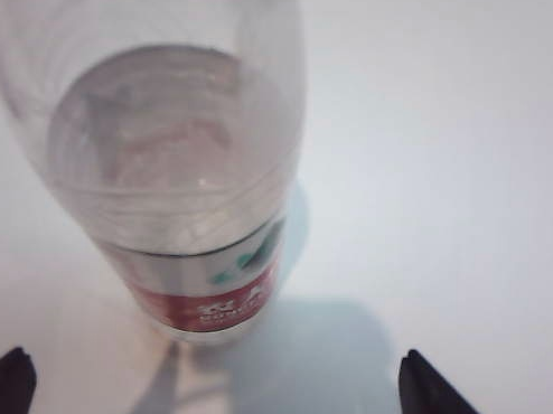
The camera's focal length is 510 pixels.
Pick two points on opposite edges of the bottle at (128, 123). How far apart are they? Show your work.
Real size ≈ 15.7 cm
Endpoints: (11, 123), (301, 123)
Apparent size = 301 - 11 = 290 px
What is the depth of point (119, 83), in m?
0.29
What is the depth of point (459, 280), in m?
0.24
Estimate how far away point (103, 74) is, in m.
0.29
